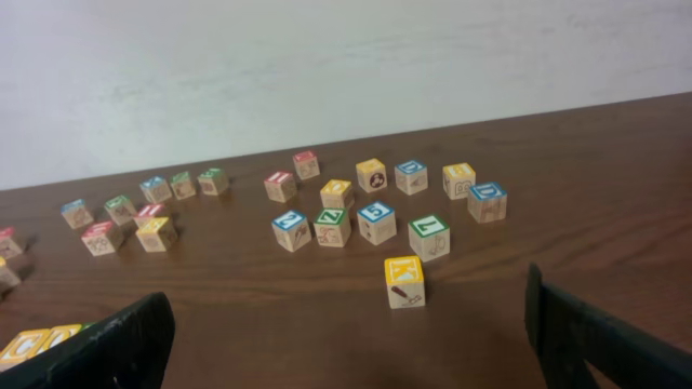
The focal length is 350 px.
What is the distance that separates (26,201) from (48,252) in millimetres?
251

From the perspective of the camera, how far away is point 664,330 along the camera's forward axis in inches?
9.67

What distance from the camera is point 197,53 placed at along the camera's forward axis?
22.04 inches

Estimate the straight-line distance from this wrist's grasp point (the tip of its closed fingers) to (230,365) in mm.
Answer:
231

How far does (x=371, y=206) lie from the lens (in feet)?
1.251

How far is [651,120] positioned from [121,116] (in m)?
0.851

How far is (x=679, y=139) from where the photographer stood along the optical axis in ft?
1.480

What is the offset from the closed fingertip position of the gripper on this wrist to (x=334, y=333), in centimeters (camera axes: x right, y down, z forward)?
(-0.6, 8.1, 19.5)

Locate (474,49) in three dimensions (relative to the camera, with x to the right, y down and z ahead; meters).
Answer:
(0.206, -0.226, 0.547)

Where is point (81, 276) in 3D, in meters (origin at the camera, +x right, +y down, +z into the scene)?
(-0.313, 0.100, 0.417)

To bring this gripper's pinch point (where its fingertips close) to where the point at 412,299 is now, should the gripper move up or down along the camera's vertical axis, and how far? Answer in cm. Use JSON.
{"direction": "down", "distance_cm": 5.5}

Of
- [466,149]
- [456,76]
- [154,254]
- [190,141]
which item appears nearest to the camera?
[154,254]

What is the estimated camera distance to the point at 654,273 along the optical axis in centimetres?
28.6

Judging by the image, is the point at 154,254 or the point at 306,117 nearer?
the point at 154,254

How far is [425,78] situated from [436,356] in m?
0.444

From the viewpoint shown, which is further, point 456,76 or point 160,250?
point 456,76

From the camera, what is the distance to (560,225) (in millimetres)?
354

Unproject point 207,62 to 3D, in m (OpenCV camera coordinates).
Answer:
(-0.220, -0.212, 0.566)

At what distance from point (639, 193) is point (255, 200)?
0.462 m

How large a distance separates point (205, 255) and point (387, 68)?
391mm

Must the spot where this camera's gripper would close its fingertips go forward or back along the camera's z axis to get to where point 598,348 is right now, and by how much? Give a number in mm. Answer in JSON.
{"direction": "back", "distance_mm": 26}

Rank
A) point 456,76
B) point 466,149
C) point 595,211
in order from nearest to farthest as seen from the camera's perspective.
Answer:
1. point 595,211
2. point 466,149
3. point 456,76

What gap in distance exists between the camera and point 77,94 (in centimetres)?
59.9

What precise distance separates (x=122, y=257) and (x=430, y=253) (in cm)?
37.1

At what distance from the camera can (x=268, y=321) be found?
312 millimetres

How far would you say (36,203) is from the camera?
622 mm

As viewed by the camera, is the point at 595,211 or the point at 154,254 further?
the point at 154,254
